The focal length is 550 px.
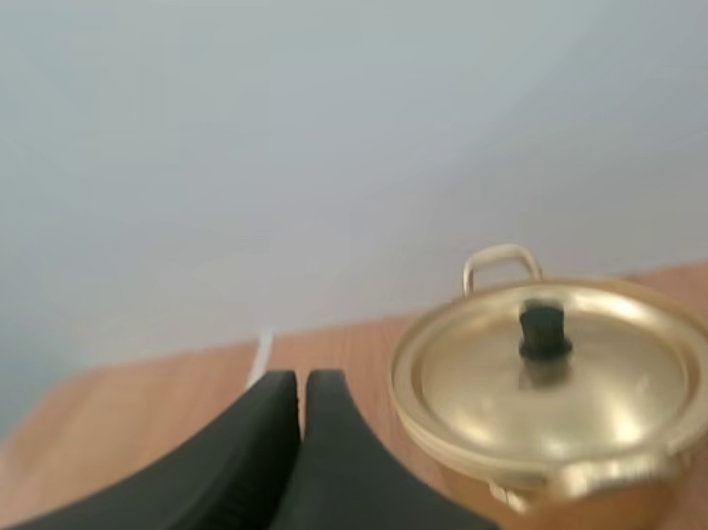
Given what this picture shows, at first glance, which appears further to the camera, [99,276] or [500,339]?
[99,276]

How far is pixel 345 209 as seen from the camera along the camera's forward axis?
47.1 centimetres

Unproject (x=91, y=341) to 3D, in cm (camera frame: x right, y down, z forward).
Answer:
(-25.6, 7.5, 53.9)

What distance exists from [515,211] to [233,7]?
27.3 centimetres

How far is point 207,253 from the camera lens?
49.4cm

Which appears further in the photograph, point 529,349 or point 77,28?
point 77,28

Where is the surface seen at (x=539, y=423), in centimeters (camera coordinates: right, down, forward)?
(8.6, 7.4, 25.1)

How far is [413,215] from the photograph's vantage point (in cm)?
47.1

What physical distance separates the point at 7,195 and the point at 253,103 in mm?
231

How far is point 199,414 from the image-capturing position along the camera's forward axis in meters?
0.439

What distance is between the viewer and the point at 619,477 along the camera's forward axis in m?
0.196

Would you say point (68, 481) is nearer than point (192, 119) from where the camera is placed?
Yes

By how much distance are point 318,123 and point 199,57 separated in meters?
0.102

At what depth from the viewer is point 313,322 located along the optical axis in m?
0.520

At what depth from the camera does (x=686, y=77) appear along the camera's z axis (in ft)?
1.361

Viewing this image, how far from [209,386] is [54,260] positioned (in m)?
0.185

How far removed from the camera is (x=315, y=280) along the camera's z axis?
501 millimetres
